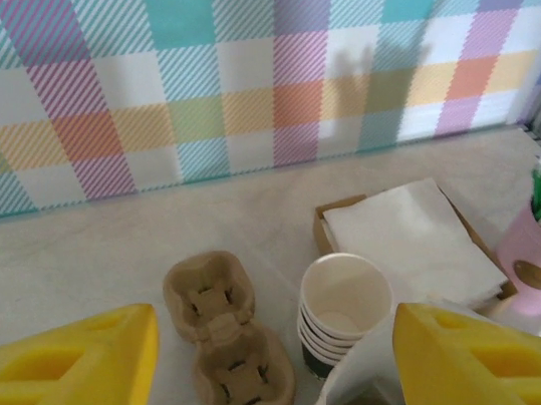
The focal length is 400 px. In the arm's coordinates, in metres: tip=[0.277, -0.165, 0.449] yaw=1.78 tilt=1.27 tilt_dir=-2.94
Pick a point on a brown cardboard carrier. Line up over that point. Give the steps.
Brown cardboard carrier: pixel (243, 370)
Going straight down, the gripper lands: below the picture
Gap right in the picture ≈ -0.027 m
Gap up in the picture ≈ 0.139 m
Picture right, in the arm's axes = (cos(yaw), sin(yaw)) = (cos(1.78), sin(1.78)) = (-0.208, 0.978)
Picture up, in the arm's axes = (-sin(yaw), cos(yaw)) = (-0.978, -0.208)
Move = gap right × picture right + gap up × picture up = -0.027 × (-0.208, 0.978) + 0.139 × (-0.978, -0.208) = (-0.130, -0.055) m
New position = tip + move = (0.277, -0.165) + (-0.130, -0.055) = (0.147, -0.220) m
Length of the move = √((-0.130)² + (-0.055)²) = 0.141 m
Lined up already (within 0.02 m)? 0.141 ≥ 0.02, so no
